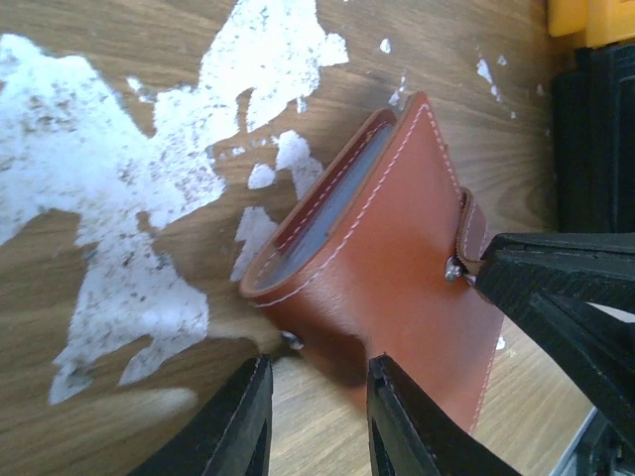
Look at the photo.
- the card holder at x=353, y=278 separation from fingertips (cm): 2.8
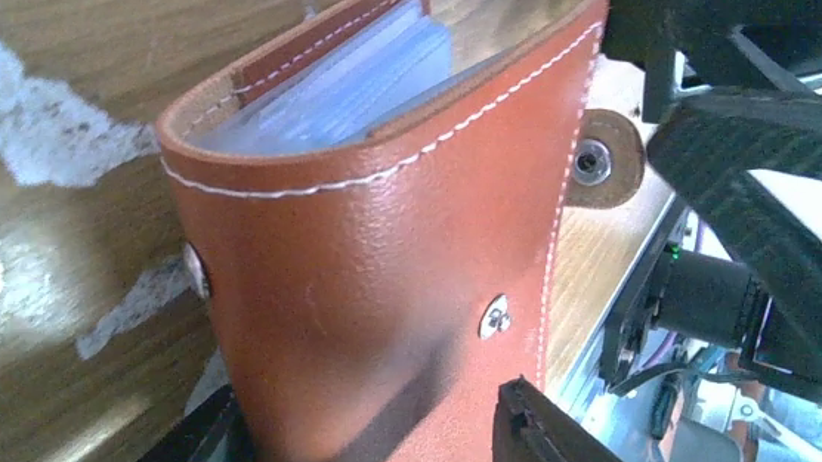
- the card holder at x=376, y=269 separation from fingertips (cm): 3.7
